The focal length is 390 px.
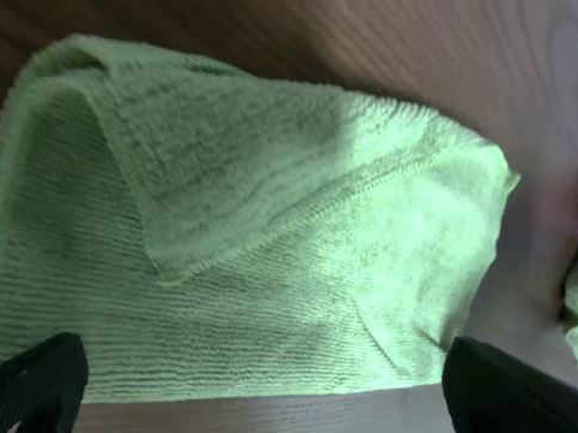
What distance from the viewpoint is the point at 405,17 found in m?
0.187

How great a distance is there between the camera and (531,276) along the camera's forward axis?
431mm

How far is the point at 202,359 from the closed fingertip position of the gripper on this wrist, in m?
0.052

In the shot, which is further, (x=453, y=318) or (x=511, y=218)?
(x=511, y=218)

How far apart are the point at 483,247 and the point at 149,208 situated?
259mm

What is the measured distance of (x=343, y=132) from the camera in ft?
0.484

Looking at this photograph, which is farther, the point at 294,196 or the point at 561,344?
the point at 561,344

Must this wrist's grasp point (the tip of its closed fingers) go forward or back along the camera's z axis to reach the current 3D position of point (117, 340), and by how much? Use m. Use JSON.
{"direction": "forward", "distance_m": 0.020}

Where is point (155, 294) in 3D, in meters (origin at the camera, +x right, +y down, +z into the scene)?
(-0.043, 0.025, 0.123)

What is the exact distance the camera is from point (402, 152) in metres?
0.185

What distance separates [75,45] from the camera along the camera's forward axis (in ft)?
0.284

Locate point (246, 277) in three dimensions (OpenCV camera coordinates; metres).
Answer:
(-0.016, 0.023, 0.148)

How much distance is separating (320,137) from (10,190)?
0.312ft

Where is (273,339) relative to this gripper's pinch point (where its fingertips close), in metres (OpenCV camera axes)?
(0.001, 0.018, 0.069)

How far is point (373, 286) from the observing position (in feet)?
0.694

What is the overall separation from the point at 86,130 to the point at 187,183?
2.9cm

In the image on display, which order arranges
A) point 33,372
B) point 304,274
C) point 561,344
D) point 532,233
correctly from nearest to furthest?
point 33,372, point 304,274, point 532,233, point 561,344

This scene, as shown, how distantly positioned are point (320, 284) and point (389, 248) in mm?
50

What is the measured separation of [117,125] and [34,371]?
0.054 metres

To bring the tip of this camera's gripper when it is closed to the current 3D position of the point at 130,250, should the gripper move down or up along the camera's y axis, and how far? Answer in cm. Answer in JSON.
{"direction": "up", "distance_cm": 2.3}

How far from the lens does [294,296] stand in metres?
0.170

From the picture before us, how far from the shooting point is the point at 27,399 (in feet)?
0.234

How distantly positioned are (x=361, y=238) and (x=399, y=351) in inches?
3.65

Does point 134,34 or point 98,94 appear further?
point 134,34

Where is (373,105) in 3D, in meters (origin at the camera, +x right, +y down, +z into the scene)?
(0.033, -0.044, 0.157)

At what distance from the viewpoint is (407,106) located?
177 millimetres

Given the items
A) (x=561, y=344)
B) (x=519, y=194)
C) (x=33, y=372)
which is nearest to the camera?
(x=33, y=372)
